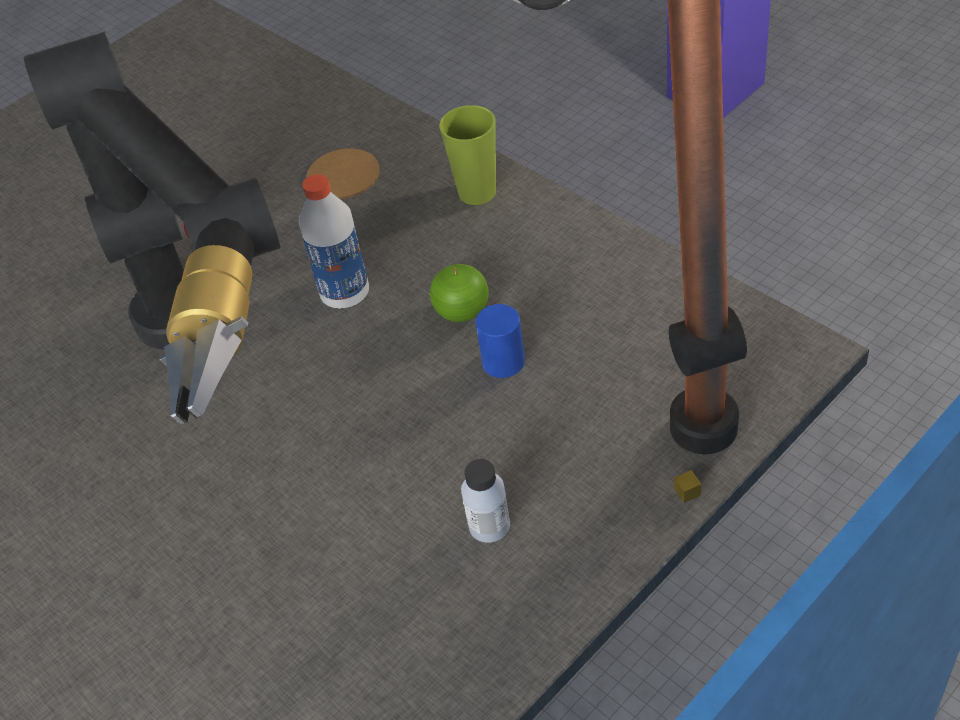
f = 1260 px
What depth does the camera see the block at [687, 486] at?
(A) 2.37 meters (B) 1.30 meters
B

Which is further into the scene, the bottle at [485, 502] or the cup at [471, 151]?
(A) the bottle (B) the cup
B

What's the range from the camera to the cylinder at [500, 340]?
(A) 5.06 meters (B) 1.40 meters (C) 9.64 meters (D) 2.66 meters
B

When you look at this picture and think about how far things are from the camera, which would you say is nearer, point [722, 431] or point [331, 161]?
(A) point [722, 431] (B) point [331, 161]
A

camera to point [740, 17] distance pls
(A) 11.10 meters (B) 5.41 meters (C) 1.29 meters (D) 2.64 meters
D

Depth check: is point [677, 399] in front of point [688, 125] from the camera's point of view?
(A) Yes (B) No
B

Between the block at [687, 486] and the cup at [471, 151], how far is it?
(A) 1.81 meters (B) 0.52 meters (C) 0.97 meters
B

At what distance from the camera does point [312, 234] appear?
(A) 0.91 meters (B) 1.46 meters
B

